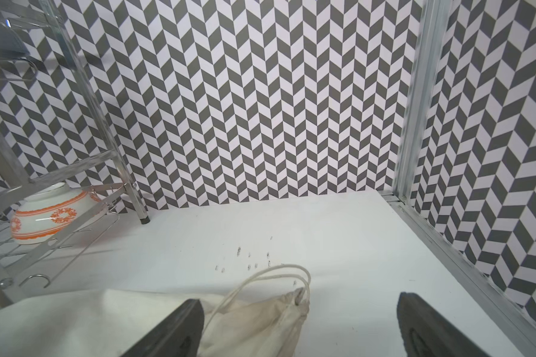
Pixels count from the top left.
### Is the glazed orange-patterned bowl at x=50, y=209 less than 28 centimetres from where the fingers end? Yes or no?
no

